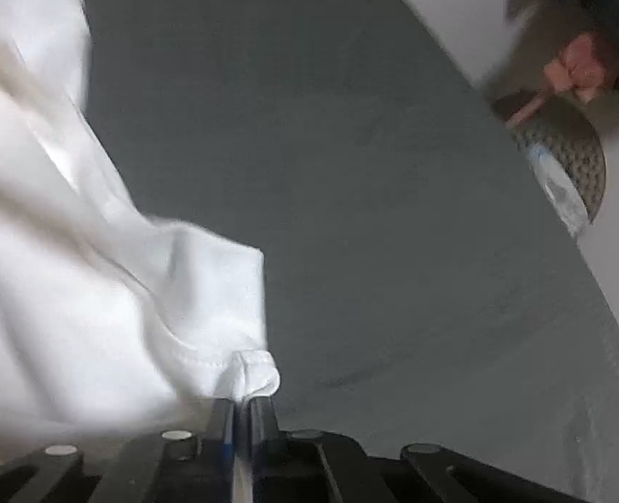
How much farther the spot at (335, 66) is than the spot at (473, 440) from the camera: 13.3 cm.
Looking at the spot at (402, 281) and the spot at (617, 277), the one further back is the spot at (617, 277).
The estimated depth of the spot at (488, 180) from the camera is 47.1 cm.
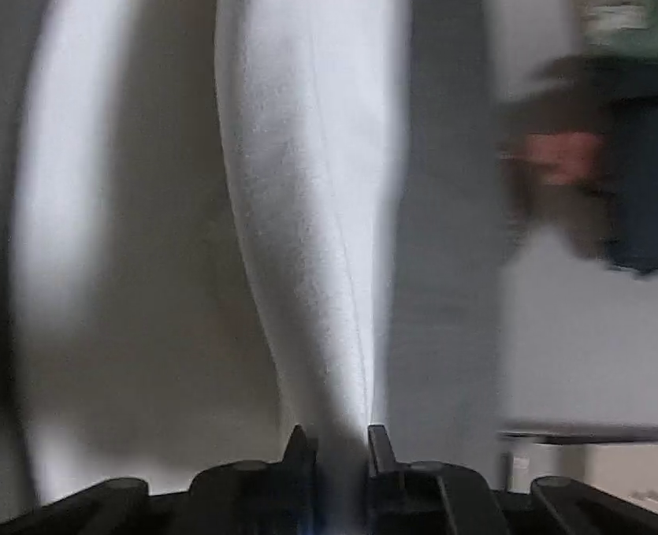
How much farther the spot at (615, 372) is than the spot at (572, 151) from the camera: 22.7 cm.
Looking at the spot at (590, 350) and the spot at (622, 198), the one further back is the spot at (590, 350).
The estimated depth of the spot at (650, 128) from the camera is 123.7 cm.
